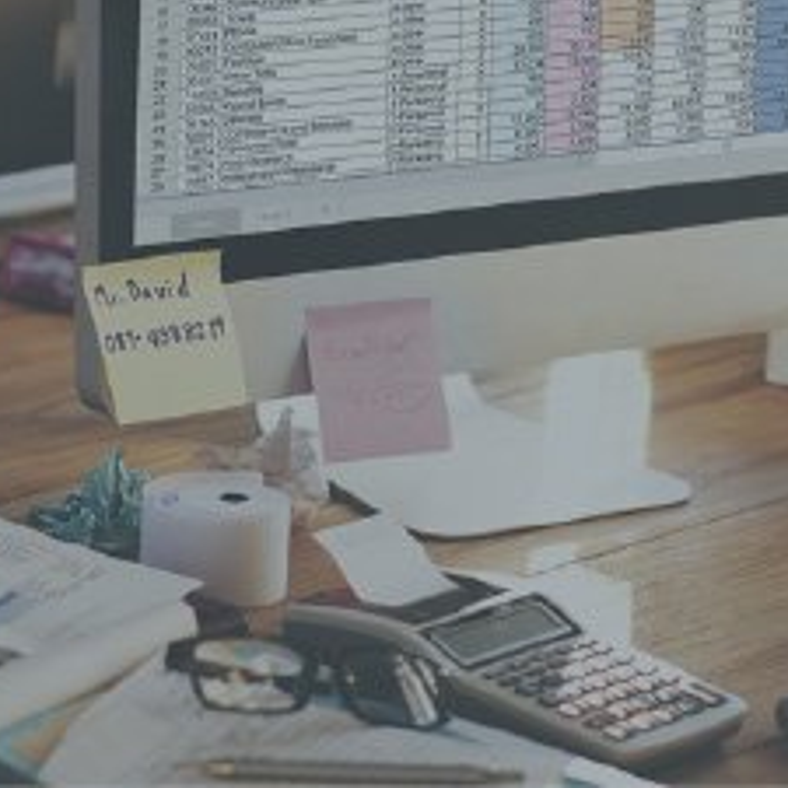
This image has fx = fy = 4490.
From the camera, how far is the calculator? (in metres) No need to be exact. 1.9
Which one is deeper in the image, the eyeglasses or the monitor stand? monitor stand
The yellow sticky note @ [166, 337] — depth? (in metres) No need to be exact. 1.9
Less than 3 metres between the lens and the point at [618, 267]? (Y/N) Y.
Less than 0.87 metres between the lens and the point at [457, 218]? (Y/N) N.
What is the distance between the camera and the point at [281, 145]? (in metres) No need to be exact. 2.0
